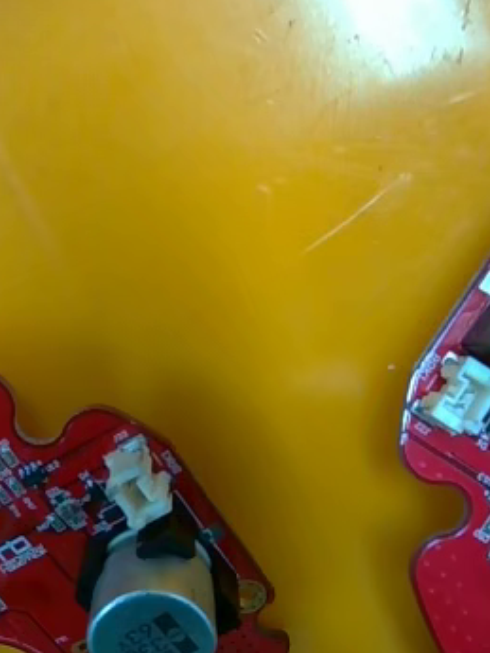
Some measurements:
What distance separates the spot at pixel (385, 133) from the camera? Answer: Depth: 9.9 cm.
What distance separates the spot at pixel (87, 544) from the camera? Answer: Depth: 9.8 cm.
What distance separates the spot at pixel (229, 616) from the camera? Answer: Depth: 9.5 cm.
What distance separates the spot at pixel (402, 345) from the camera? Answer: Depth: 10.4 cm.
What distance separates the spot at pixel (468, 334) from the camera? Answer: Depth: 9.2 cm.
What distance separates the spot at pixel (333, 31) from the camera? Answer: Depth: 9.7 cm.
